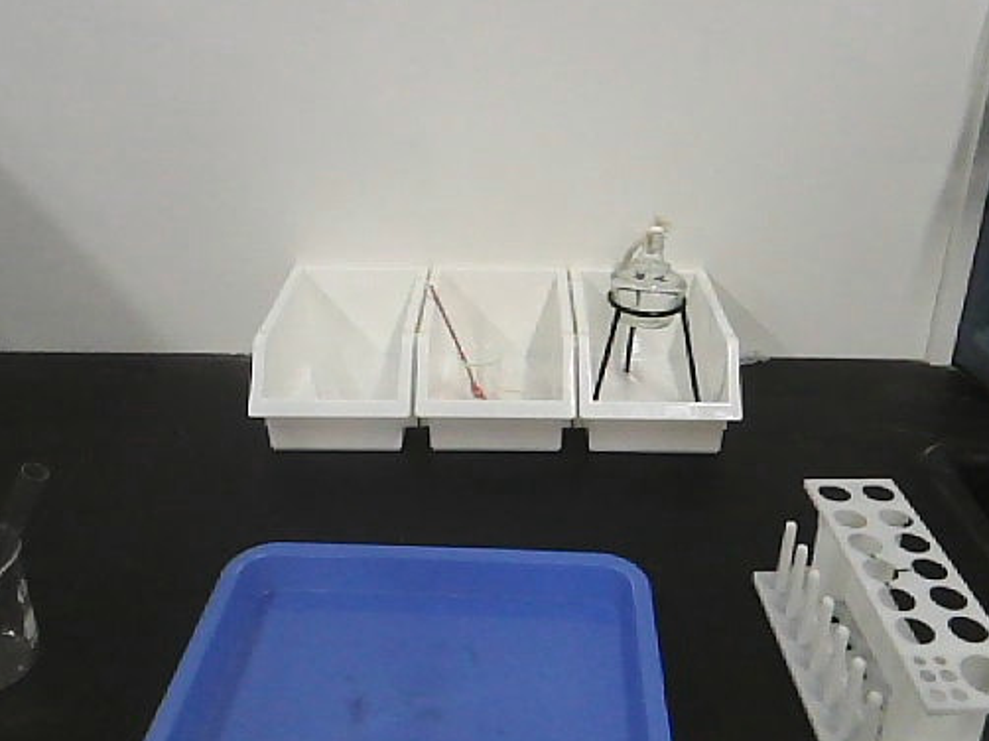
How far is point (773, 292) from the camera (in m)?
1.108
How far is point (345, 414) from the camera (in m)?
0.927
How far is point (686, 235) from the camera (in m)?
1.083
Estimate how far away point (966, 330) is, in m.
1.095
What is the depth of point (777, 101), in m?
1.026
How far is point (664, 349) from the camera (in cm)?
112.6
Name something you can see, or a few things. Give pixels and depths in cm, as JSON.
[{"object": "blue plastic tray", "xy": [308, 649], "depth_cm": 72.6}, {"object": "glass flask on tripod", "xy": [649, 290], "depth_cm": 100.5}, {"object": "red glass thermometer", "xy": [473, 383], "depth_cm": 104.6}]
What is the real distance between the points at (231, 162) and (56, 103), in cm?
19.6
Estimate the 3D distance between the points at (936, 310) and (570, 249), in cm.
43.1
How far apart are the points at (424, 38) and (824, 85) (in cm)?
42.3
